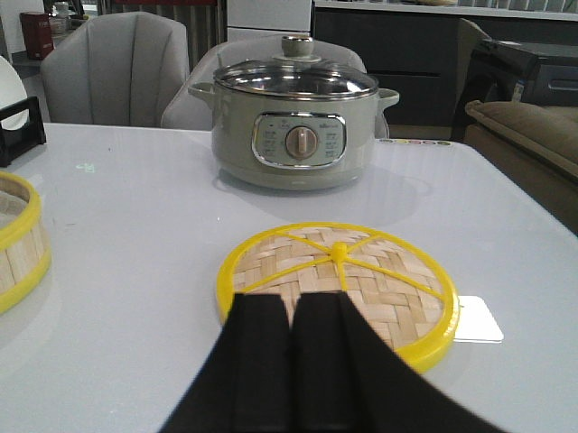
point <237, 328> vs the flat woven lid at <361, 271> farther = the flat woven lid at <361, 271>
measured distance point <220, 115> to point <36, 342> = 36.4 centimeters
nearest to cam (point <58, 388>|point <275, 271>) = point <58, 388>
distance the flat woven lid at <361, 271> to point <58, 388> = 25.1 centimeters
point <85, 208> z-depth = 55.9 centimeters
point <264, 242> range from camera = 46.2 centimeters
